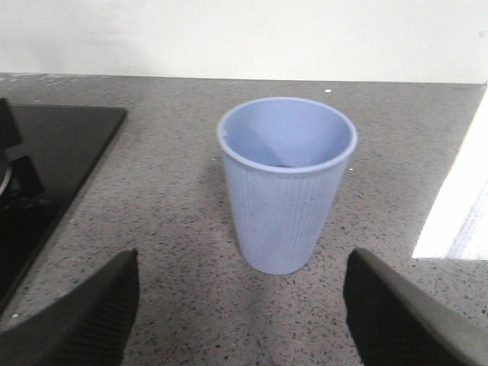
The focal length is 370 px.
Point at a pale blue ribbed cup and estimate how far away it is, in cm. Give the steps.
Location: (287, 146)
Endpoints: (241, 249), (302, 99)
Apparent size = √((302 − 241)² + (249 − 99)²) = 162 px
Physical size ≈ 11.4 cm
Depth = focal length × physical size ÷ apparent size = 370 × 11.4 ÷ 162 = 26.0 cm
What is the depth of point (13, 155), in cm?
36.5
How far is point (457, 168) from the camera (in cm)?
36.5
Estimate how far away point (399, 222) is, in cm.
30.9
